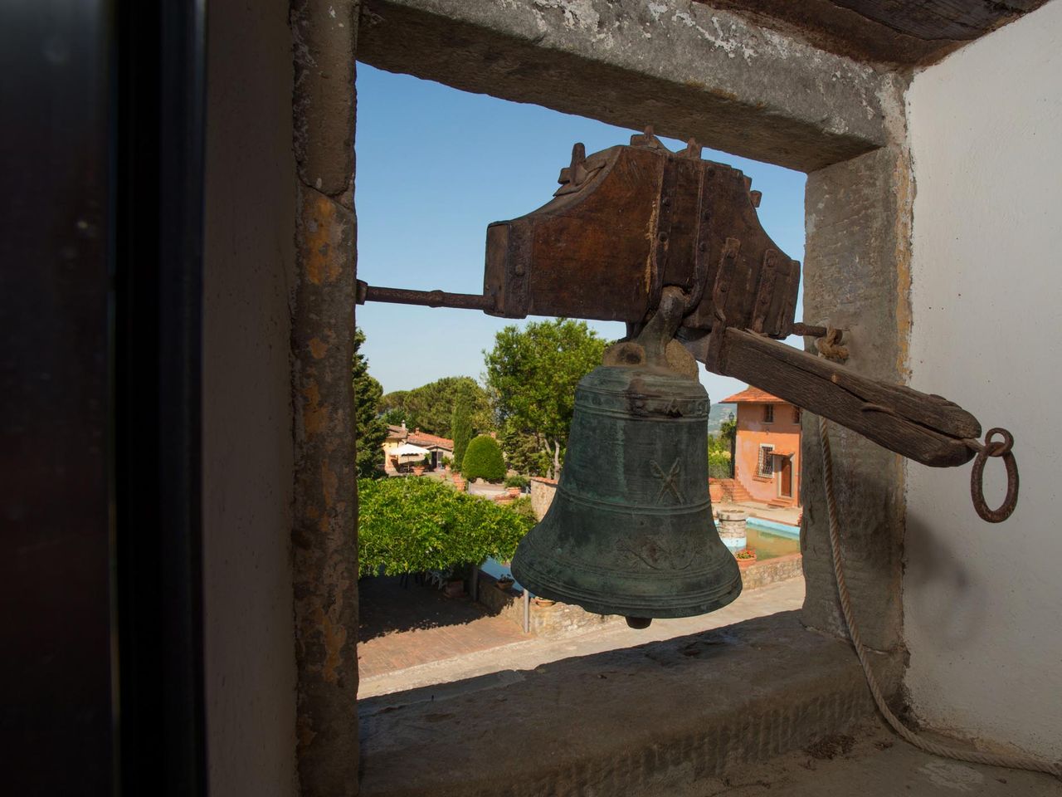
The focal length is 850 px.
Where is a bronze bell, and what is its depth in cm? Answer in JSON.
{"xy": [633, 501], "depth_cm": 135.4}
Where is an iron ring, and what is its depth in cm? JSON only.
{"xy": [981, 477], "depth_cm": 122.0}
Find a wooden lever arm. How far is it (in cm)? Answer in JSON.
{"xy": [849, 398], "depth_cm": 135.6}
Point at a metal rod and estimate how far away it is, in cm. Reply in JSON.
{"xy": [491, 302], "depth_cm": 136.4}
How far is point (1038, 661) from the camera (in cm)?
163.2
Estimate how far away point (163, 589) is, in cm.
54.6
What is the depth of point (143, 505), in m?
0.541
